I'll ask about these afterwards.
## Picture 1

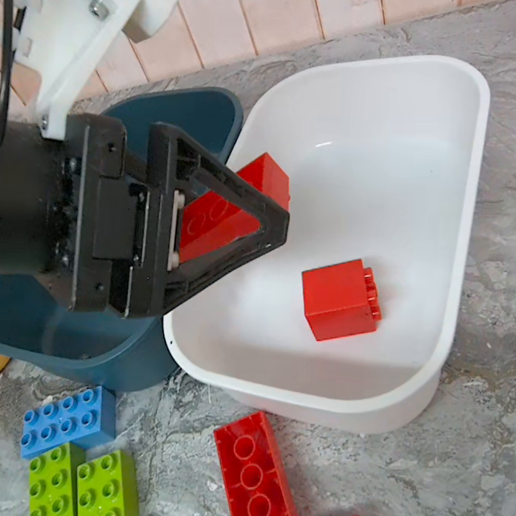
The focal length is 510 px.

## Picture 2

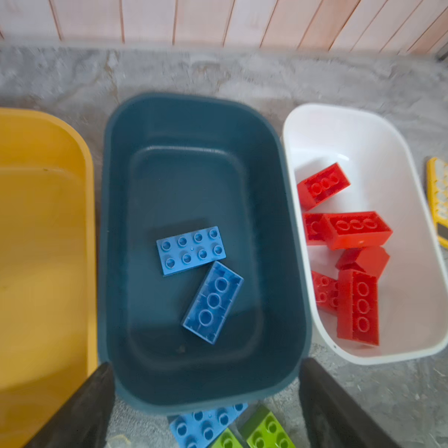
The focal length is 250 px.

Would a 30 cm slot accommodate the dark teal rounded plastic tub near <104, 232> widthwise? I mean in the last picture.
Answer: Yes
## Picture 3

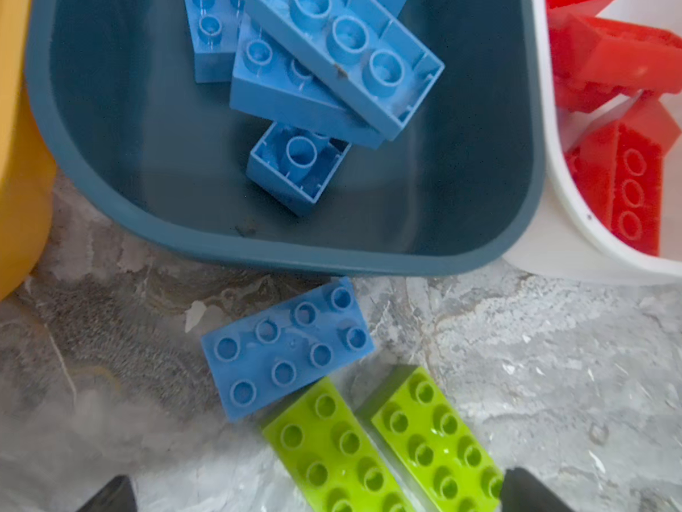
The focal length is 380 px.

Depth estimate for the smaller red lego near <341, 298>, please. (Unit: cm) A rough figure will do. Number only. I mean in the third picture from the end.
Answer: 30
